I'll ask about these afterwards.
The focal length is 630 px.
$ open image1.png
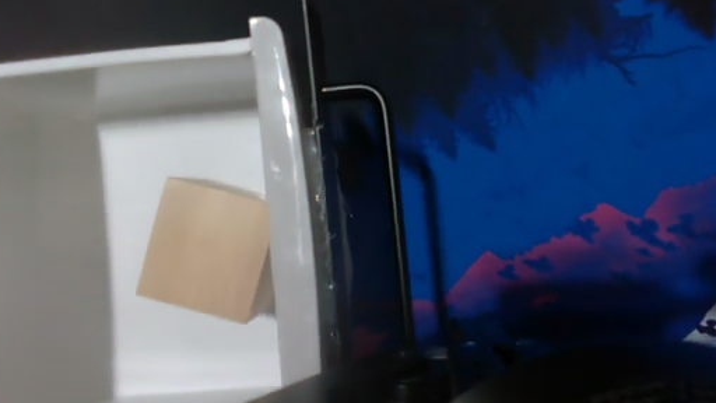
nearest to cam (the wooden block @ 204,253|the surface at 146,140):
wooden block @ 204,253
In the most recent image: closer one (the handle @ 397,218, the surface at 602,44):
handle @ 397,218
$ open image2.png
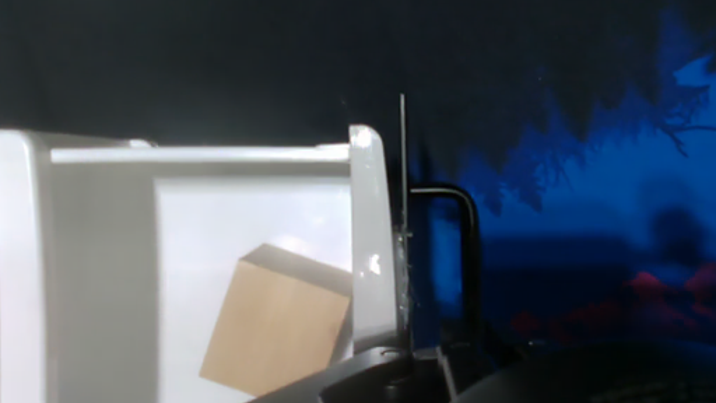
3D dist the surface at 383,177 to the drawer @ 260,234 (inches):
4.3
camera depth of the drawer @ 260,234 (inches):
11.9
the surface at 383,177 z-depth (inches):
8.3
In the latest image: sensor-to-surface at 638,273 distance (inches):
15.4
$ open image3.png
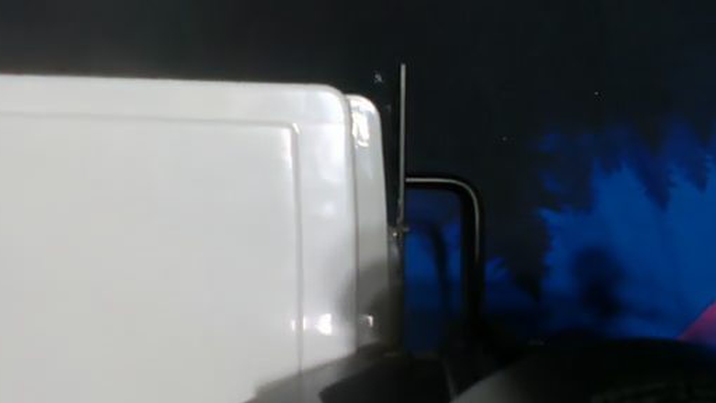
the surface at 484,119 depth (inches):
14.4
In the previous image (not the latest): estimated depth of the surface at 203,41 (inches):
15.9
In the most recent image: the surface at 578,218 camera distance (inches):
14.4
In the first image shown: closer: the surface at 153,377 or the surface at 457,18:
surface at 153,377
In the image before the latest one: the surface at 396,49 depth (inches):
15.5
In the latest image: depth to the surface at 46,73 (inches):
14.8
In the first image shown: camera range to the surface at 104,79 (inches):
9.7
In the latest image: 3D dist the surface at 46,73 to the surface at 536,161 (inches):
11.5
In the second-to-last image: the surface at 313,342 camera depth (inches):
10.0
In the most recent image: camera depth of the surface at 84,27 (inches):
14.7
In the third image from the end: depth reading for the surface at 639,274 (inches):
15.3
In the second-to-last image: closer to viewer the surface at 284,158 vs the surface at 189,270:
surface at 284,158
